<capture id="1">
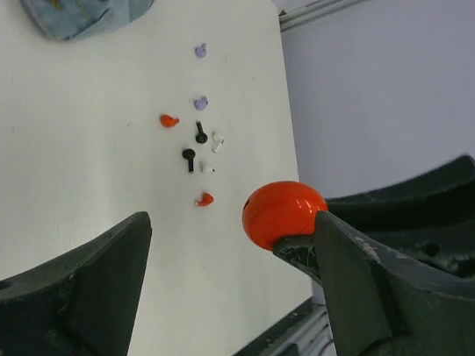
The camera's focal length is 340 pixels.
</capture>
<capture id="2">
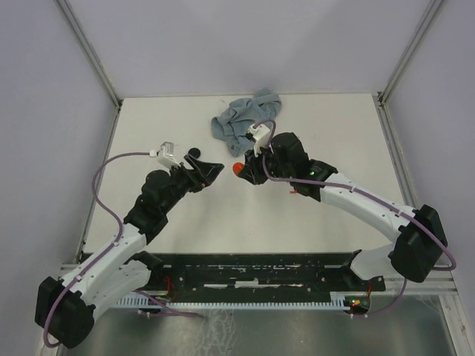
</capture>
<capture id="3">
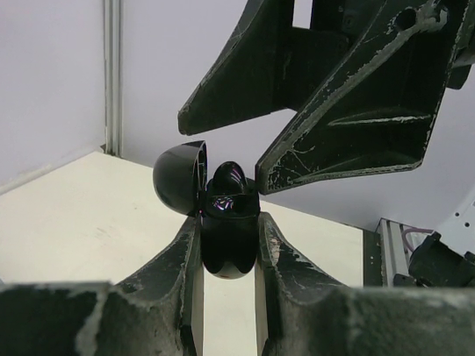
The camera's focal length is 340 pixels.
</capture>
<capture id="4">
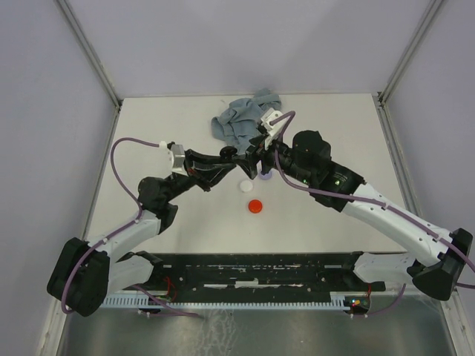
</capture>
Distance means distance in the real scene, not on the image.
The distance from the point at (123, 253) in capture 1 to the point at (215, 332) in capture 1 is 38.6 cm.
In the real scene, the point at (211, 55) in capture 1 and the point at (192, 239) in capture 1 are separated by 29.7 cm, point to point.
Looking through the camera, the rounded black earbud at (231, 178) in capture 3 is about 13.1 cm away.
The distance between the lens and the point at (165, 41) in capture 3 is 80.9 cm.
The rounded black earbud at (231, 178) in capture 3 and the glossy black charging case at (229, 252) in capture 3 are 2.8 cm apart.
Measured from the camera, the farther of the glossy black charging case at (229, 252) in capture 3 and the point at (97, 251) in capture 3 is the point at (97, 251) in capture 3.
